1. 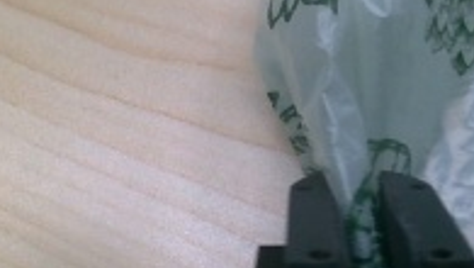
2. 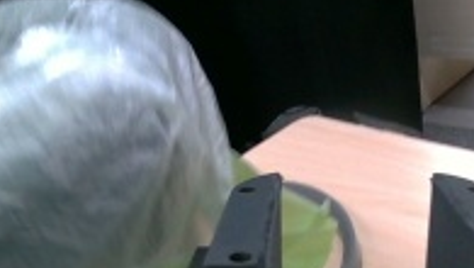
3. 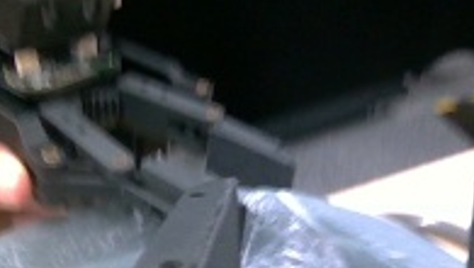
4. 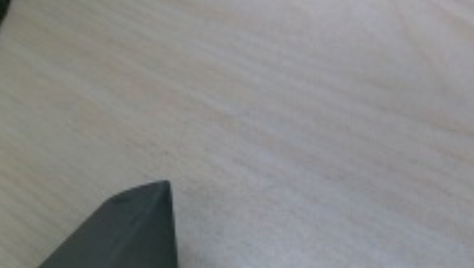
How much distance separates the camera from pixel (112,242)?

Estimated at 74 mm.

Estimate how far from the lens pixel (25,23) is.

155 mm from the camera.

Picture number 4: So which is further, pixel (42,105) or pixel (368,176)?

Pixel (42,105) lies farther out.

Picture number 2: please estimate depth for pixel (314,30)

Roughly 1727 mm.

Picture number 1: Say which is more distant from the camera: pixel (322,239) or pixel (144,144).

That's pixel (144,144).

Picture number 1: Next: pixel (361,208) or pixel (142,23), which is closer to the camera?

It's pixel (361,208).

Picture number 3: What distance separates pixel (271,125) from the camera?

About 1611 mm.

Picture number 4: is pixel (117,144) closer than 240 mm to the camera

Yes

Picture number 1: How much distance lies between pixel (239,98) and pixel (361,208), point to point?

Roughly 51 mm.

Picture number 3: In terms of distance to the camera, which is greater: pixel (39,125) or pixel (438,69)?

That would be pixel (438,69).

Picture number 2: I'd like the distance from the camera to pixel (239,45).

Roughly 1726 mm from the viewpoint.

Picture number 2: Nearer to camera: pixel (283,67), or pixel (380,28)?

Pixel (380,28) is closer to the camera.

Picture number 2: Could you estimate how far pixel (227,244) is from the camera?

78 mm, roughly.

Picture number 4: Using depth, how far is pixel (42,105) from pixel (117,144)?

My estimate is 24 mm.

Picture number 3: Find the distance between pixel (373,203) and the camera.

The depth is 565 mm.

